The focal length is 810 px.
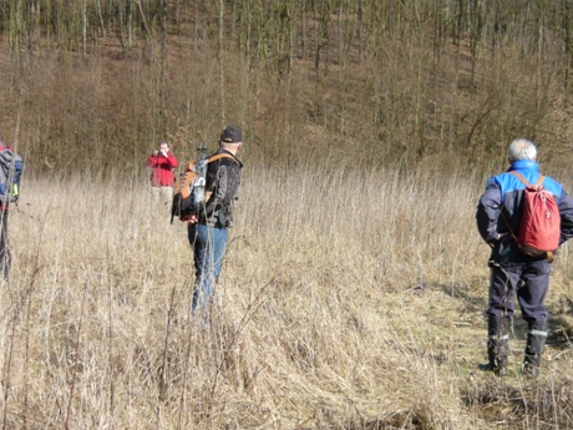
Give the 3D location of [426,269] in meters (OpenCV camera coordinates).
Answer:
(1.58, 0.62, 9.05)

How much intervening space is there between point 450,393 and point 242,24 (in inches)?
717

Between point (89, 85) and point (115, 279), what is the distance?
14.1m

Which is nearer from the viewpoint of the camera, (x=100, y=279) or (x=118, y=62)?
(x=100, y=279)

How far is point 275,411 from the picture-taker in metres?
4.17

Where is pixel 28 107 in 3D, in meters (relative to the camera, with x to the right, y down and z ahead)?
(-6.67, -2.77, 21.00)

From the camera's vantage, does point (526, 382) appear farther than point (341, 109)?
No

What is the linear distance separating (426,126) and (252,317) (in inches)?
632

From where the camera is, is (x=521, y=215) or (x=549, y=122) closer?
(x=521, y=215)

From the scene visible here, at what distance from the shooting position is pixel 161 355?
431 cm

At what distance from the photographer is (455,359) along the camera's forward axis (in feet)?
17.9

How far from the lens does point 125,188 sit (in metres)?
13.1

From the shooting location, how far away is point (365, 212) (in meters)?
10.2

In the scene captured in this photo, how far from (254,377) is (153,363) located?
57 centimetres

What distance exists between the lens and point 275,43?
22957 millimetres

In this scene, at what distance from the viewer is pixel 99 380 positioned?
348 cm

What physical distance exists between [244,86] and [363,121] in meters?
2.99

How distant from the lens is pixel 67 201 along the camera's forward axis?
37.8 feet

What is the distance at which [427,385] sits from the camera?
13.4ft

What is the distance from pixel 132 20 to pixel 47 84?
735 centimetres

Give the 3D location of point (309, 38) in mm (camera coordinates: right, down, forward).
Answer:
(793, -6053, 27452)

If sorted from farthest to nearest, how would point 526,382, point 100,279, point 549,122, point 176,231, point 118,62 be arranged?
1. point 118,62
2. point 549,122
3. point 176,231
4. point 100,279
5. point 526,382

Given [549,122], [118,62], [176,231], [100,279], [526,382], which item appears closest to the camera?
[526,382]
